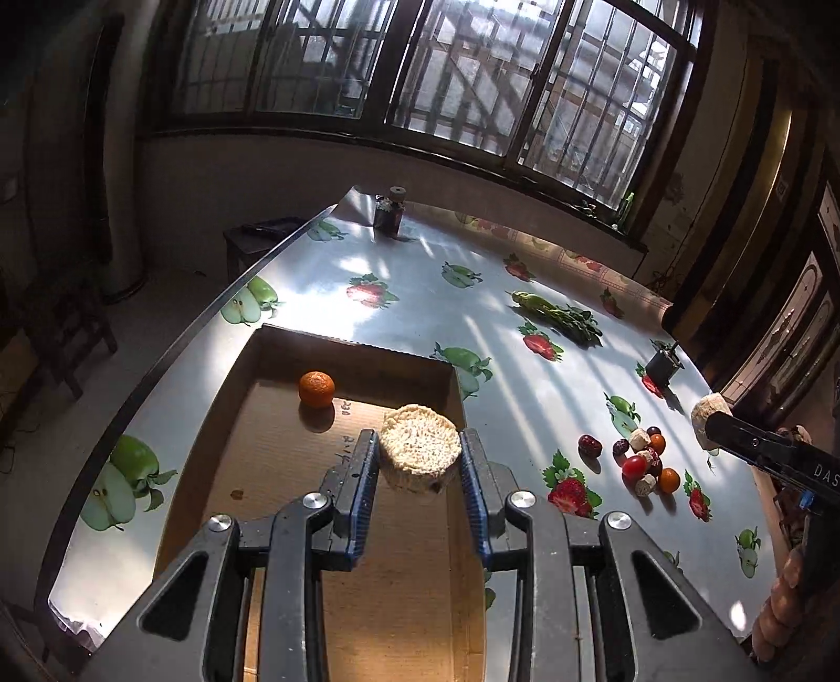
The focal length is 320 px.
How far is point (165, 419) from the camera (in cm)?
21.0
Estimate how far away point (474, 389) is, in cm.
36.4
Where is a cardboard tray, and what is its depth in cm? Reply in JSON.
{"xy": [407, 616], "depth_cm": 17.0}
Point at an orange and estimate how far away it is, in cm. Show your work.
Position in the image: (316, 387)
Opposite edges: (298, 389), (334, 389)
Apparent span = 334 − 298 = 36 px
True span ≈ 3.2 cm
Depth = focal length × true span ÷ apparent span = 320 × 3.2 ÷ 36 = 28.4 cm
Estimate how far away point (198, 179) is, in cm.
114.3
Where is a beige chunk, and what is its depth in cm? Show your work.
Position in the image: (418, 441)
Opposite edges: (380, 439), (457, 460)
Apparent span = √((457 − 380)² + (460 − 439)²) = 80 px
True span ≈ 2.8 cm
Depth = focal length × true span ÷ apparent span = 320 × 2.8 ÷ 80 = 11.2 cm
